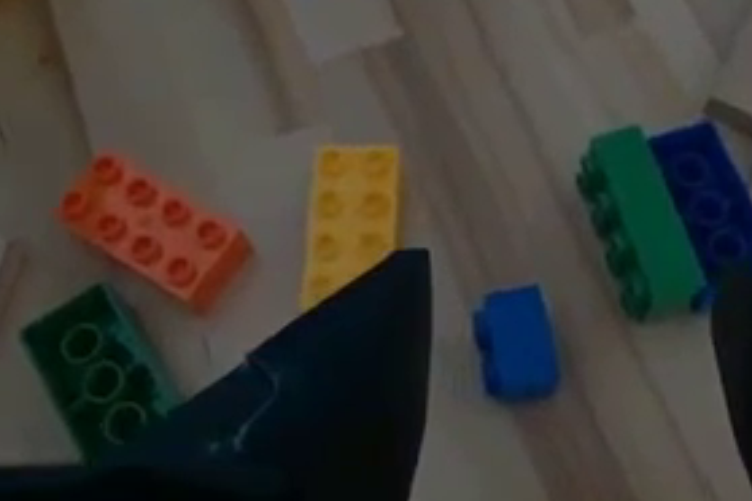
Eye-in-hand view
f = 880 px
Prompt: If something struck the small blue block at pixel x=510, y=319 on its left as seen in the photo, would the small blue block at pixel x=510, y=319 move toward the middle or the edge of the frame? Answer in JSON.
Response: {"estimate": "the edge"}

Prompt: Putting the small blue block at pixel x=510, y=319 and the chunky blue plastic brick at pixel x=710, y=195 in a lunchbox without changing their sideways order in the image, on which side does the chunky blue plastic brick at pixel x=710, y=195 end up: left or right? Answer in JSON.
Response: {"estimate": "right"}

